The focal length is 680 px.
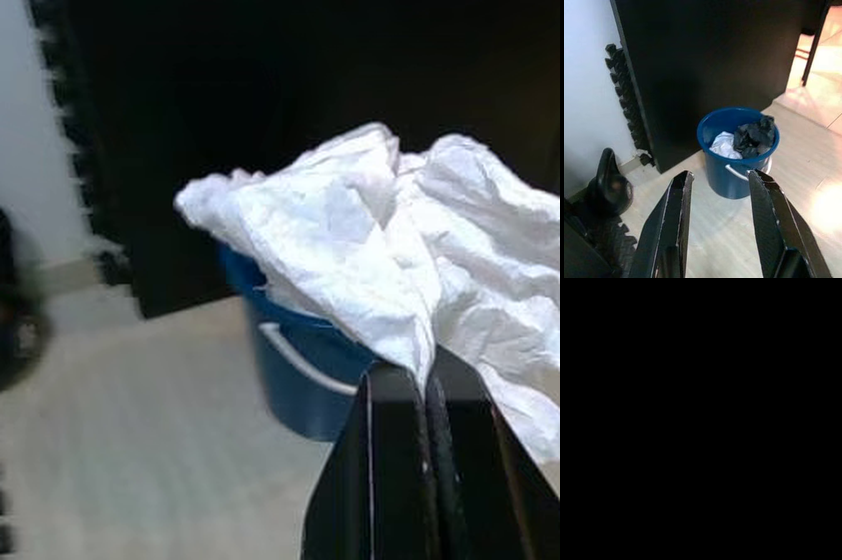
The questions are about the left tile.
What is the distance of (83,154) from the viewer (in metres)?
0.936

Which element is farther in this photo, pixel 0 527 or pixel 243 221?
pixel 0 527

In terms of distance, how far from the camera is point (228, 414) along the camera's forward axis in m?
0.984

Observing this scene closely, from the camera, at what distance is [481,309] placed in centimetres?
12.6

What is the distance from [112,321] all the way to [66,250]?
129 millimetres

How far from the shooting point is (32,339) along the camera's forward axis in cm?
100.3

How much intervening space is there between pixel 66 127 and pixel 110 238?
188 mm

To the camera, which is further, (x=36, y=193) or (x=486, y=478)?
(x=36, y=193)

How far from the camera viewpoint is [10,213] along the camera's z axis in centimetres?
101.6

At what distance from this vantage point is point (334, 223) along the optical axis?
0.119 metres

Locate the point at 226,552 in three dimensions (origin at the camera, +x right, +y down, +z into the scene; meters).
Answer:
(-0.064, 0.335, 0.850)

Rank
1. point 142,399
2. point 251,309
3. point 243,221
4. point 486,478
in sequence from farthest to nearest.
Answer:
1. point 142,399
2. point 251,309
3. point 243,221
4. point 486,478

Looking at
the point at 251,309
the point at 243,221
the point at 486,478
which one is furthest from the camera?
the point at 251,309

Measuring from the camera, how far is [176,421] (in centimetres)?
97.8

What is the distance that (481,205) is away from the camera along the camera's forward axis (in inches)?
5.02

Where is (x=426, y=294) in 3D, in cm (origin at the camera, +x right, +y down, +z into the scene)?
(2.5, 0.3, 11.4)

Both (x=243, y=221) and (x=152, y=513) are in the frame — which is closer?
(x=243, y=221)

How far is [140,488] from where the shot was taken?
2.988 ft

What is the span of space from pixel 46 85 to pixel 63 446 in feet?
1.561

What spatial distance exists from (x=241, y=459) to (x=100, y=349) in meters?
0.287

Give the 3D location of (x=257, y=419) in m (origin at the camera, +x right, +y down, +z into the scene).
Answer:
(-0.031, 0.198, 0.978)

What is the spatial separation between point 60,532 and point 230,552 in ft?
0.695

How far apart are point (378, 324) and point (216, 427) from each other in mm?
892
